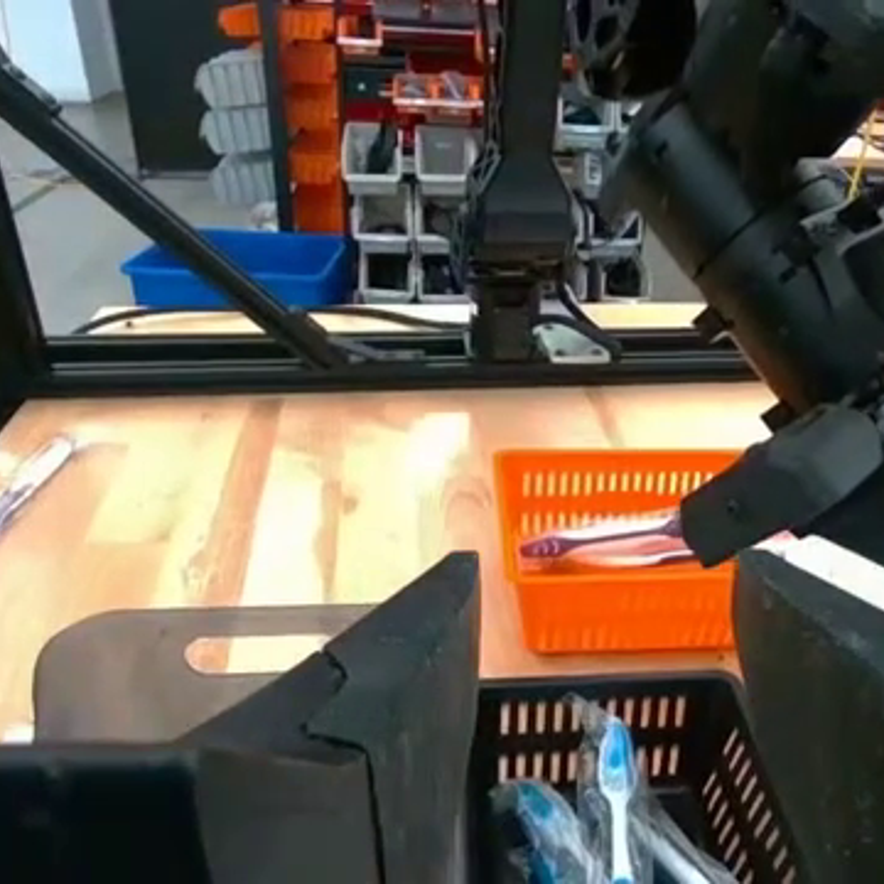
Please report the left/right offset of the toothbrush located at (617, 774) from the gripper.

Best guess: 2.1 centimeters right.

Next target the orange basket located at (656, 610): what gripper-frame move gets the fingertips there?

4.9 centimeters right, 14.6 centimeters down and 22.3 centimeters forward, gripper frame.

